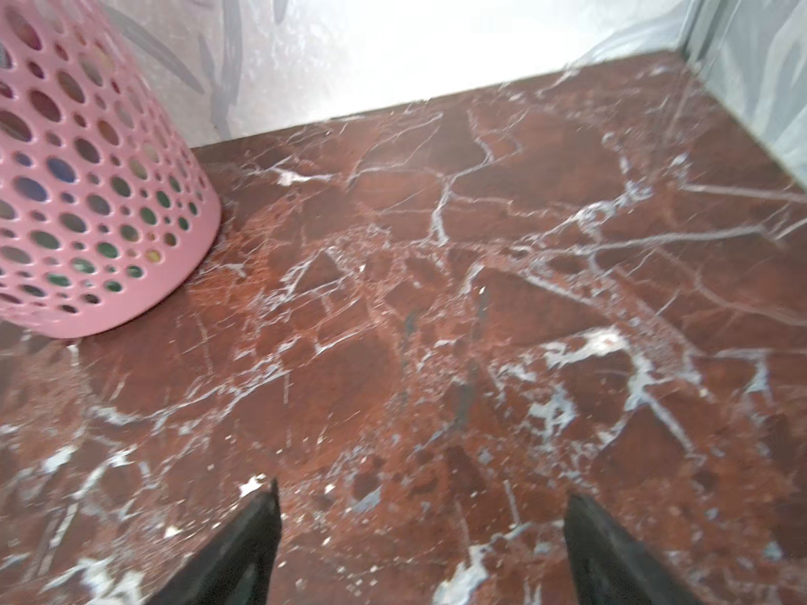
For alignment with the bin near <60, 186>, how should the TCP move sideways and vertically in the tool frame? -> 224 millimetres left / 55 millimetres up
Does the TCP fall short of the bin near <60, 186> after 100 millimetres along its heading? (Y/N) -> Y
